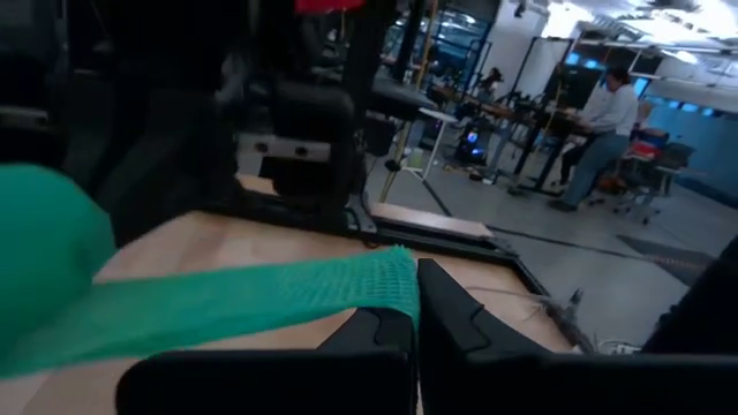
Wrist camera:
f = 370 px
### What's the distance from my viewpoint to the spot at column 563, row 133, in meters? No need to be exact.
Around 4.31 m

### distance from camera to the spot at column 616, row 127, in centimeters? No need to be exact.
Around 391 cm

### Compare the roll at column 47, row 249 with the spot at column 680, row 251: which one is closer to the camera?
The roll at column 47, row 249

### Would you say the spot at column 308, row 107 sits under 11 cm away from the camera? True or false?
False

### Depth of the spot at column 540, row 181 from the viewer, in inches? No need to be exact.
Around 182 in

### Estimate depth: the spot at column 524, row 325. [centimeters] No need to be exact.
Around 57 cm

